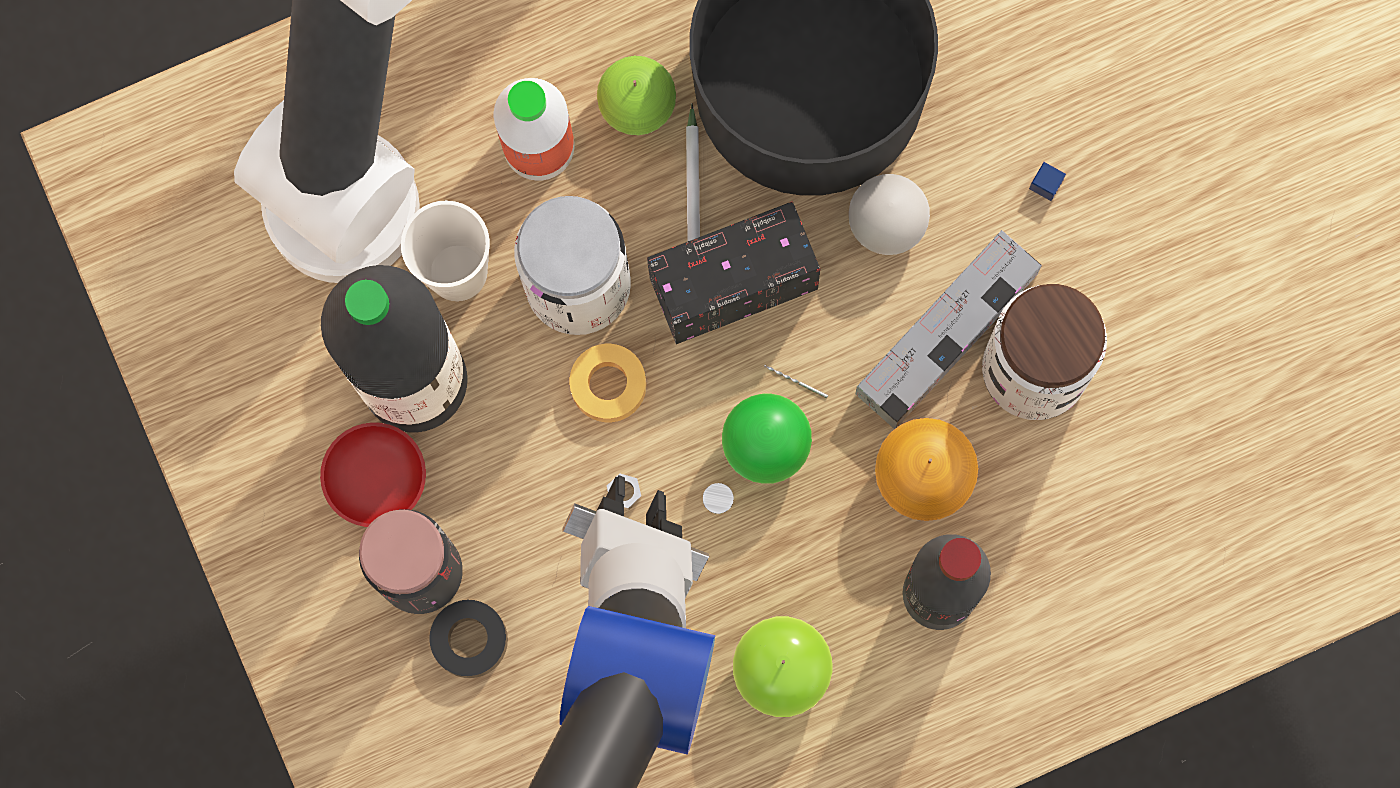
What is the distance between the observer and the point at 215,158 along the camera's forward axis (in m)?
2.400

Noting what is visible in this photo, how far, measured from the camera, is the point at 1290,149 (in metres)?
2.388

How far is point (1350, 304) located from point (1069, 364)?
0.979 feet

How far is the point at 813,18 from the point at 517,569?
52.7 centimetres

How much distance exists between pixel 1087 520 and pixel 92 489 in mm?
1329

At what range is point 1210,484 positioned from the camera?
2.338m

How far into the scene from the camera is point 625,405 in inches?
92.02

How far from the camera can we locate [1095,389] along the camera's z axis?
2.354 metres

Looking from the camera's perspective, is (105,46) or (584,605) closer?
(584,605)

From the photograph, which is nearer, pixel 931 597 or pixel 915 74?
pixel 931 597

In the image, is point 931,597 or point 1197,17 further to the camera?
point 1197,17

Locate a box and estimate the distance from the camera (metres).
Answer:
(734, 272), 2.295 metres

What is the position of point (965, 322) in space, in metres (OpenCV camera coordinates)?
(0.216, -0.058, 2.328)

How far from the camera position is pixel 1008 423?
92.50 inches

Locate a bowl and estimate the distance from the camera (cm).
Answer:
(372, 472), 234.6 cm

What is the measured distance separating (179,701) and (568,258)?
1136 millimetres

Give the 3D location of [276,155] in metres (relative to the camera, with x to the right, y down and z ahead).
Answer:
(-0.332, -0.187, 2.238)

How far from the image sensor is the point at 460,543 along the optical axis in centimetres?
233.8

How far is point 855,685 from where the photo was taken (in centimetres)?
231.2
